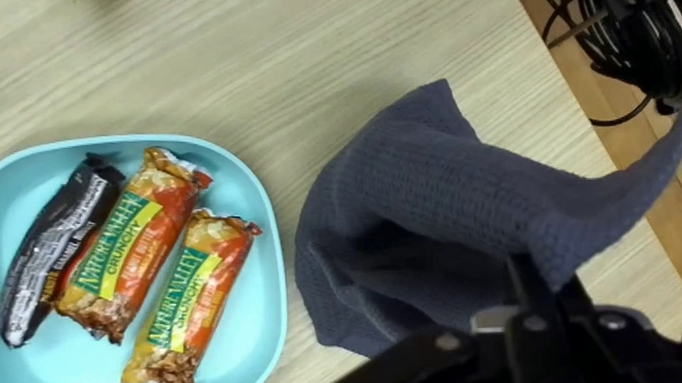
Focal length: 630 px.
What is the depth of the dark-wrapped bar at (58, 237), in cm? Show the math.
Actual span: about 12.1 cm
Edges: (0, 335), (106, 158)
Apparent span = sqrt((106 - 0)^2 + (335 - 158)^2) = 206 px
Depth = focal length * actual span / apparent span = 630 * 12.1 / 206 = 37.0 cm
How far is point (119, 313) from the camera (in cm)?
39.2
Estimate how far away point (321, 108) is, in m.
0.443
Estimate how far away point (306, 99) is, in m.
0.440
